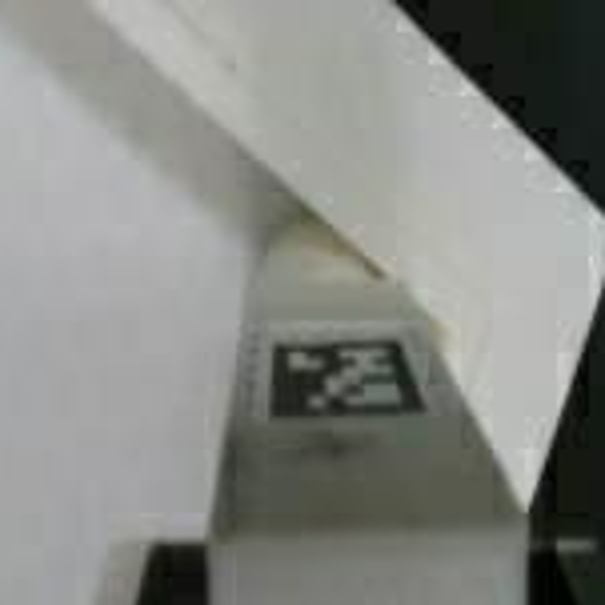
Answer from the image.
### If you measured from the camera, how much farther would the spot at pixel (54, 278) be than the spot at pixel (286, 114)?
around 0.027 m

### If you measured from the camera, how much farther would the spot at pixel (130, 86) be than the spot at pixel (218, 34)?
around 0.025 m

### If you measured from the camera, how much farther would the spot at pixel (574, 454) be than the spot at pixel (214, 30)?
around 0.056 m

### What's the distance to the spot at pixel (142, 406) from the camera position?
around 0.152 m

